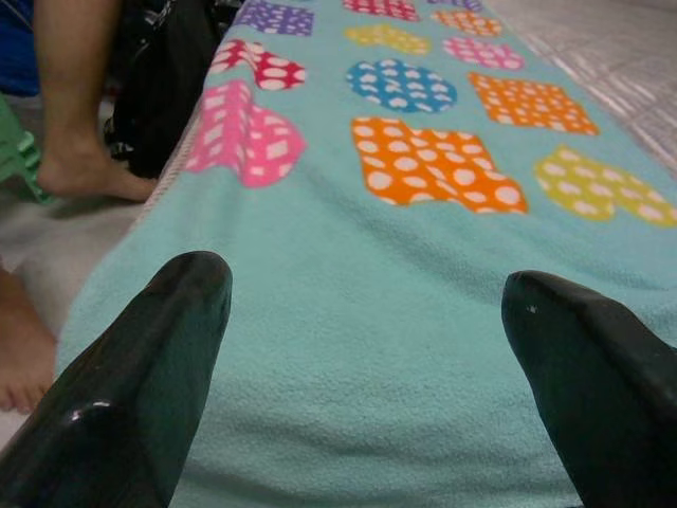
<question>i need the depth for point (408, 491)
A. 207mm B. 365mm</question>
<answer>A</answer>
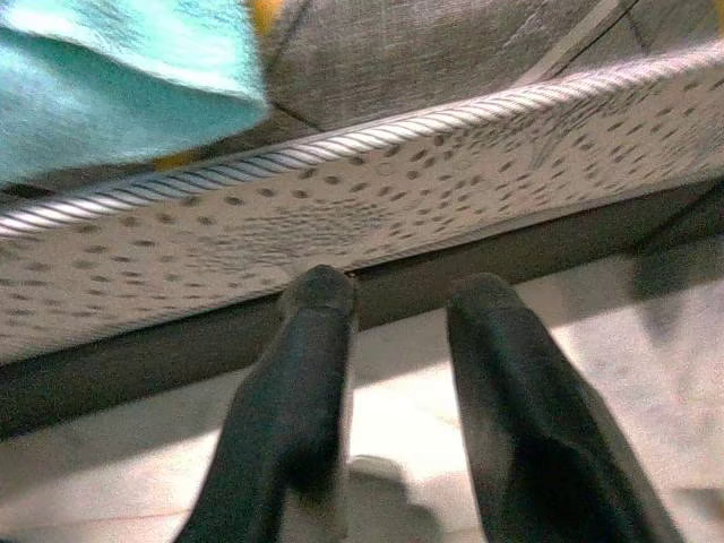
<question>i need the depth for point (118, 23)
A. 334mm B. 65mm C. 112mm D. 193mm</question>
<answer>C</answer>
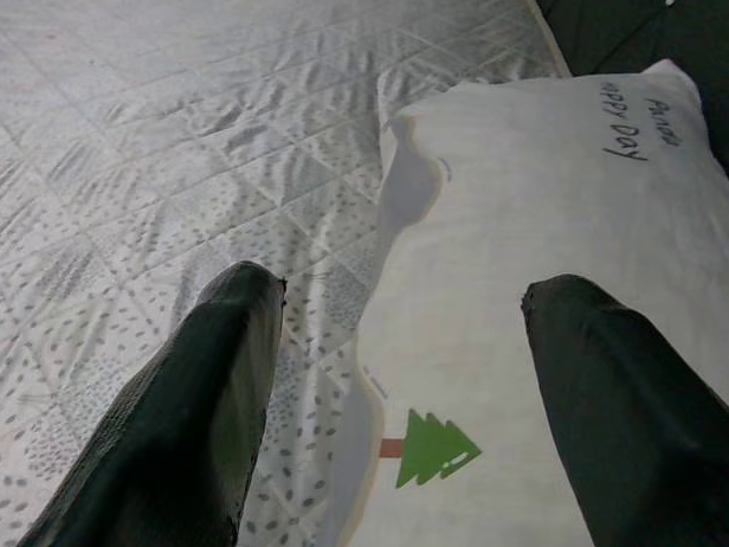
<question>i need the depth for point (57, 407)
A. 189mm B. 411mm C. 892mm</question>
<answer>B</answer>
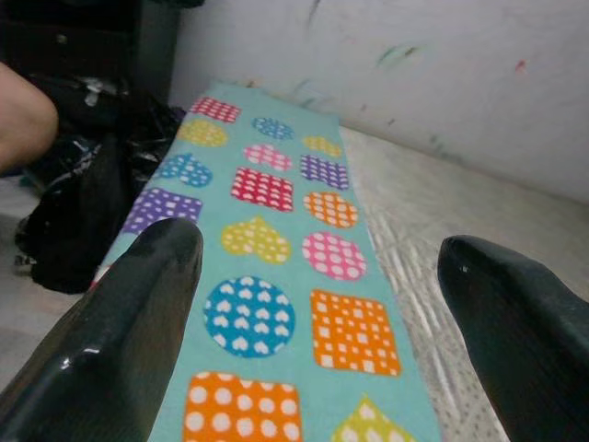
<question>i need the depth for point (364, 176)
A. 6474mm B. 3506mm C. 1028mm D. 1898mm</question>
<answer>C</answer>
